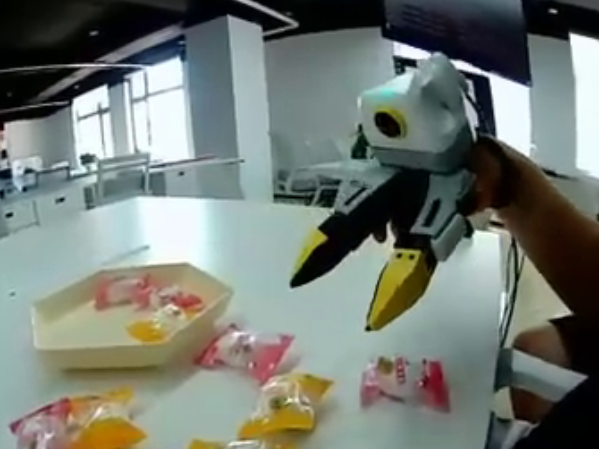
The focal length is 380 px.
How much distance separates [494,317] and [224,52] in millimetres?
4265

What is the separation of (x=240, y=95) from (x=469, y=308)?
4101 millimetres

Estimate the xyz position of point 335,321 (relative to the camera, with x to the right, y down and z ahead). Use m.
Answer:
(0.036, 0.094, 0.365)

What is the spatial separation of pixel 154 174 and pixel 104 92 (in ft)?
12.189

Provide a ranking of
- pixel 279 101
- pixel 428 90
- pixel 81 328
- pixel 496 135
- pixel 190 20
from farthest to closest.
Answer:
1. pixel 279 101
2. pixel 190 20
3. pixel 496 135
4. pixel 81 328
5. pixel 428 90

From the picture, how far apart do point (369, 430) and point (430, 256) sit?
11.9cm

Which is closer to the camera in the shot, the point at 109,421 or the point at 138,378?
the point at 109,421

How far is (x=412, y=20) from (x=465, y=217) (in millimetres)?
758

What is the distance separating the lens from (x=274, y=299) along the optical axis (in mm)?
414

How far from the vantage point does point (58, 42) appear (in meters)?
3.616

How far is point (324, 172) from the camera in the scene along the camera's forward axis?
2.470m

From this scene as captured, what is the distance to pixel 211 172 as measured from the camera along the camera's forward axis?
3.576m

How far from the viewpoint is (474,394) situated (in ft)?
0.812

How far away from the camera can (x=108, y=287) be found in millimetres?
398

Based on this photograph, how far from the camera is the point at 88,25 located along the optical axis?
3.498m

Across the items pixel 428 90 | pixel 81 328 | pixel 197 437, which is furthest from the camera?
pixel 81 328

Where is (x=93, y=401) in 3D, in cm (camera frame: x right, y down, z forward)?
(-13.1, 11.0, 19.6)

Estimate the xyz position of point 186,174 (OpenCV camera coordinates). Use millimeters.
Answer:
(-960, -461, 3193)

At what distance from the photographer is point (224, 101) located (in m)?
4.090

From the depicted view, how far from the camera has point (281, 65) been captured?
191.35 inches

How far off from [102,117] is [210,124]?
8.360ft

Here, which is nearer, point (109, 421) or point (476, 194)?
point (109, 421)
